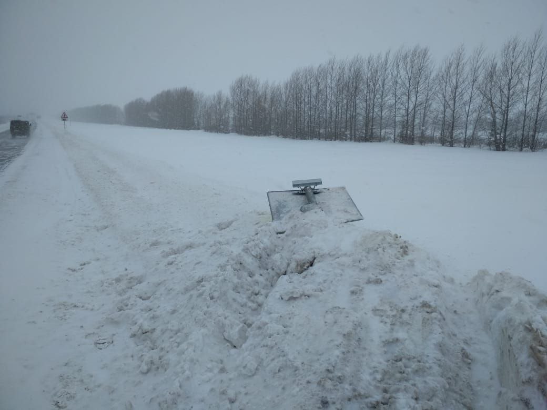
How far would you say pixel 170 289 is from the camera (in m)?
3.97

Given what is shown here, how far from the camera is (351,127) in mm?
30750

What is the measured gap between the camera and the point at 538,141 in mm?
19234

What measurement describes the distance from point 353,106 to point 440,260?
1135 inches

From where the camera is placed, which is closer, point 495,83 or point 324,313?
point 324,313

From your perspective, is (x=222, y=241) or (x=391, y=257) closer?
(x=391, y=257)

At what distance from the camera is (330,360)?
8.20 feet

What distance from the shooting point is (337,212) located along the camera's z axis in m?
5.41

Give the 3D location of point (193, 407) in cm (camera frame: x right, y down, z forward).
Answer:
(-70, 178, 245)

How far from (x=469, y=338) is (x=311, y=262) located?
190 cm

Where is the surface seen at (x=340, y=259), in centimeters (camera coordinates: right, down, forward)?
(90, 73, 377)

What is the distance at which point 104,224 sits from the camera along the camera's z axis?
6551 mm

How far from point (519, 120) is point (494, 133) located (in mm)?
1565

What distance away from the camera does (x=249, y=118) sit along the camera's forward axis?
42250 mm

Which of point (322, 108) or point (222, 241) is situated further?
point (322, 108)

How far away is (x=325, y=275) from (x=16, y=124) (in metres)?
33.3

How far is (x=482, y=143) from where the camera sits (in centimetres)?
2192

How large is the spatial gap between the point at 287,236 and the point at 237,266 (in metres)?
1.09

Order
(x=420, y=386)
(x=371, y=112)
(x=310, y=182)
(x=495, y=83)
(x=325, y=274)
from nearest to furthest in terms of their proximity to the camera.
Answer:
1. (x=420, y=386)
2. (x=325, y=274)
3. (x=310, y=182)
4. (x=495, y=83)
5. (x=371, y=112)

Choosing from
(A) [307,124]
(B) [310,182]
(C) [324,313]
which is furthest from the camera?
(A) [307,124]

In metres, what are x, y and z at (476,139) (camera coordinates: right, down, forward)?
(16.10, -5.20, 22.22)

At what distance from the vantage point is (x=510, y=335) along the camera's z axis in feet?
7.87

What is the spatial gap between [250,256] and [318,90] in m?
33.2
